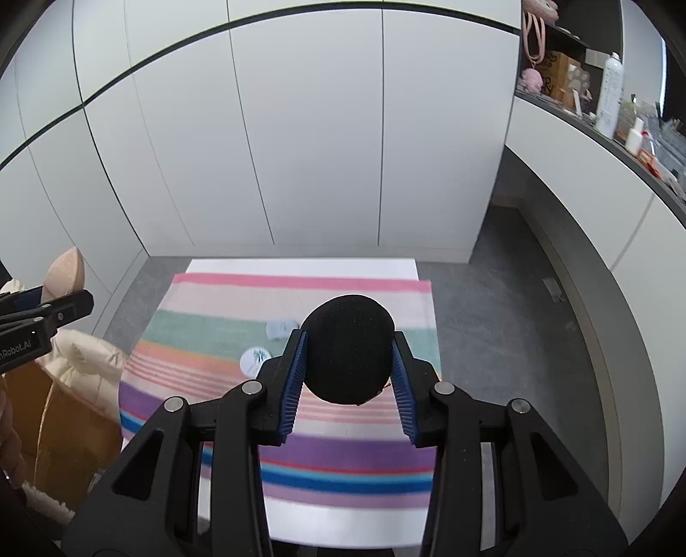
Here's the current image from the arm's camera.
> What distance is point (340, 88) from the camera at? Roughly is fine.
635 millimeters
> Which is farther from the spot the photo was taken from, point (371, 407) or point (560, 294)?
point (560, 294)
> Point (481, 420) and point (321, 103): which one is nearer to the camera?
point (481, 420)
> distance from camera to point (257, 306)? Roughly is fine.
501 millimeters
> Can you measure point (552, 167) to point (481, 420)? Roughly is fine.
737 millimeters
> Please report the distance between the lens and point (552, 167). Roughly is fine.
488 millimeters
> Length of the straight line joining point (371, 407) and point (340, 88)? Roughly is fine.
794 millimeters
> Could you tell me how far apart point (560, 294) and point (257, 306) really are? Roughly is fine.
1353 millimeters
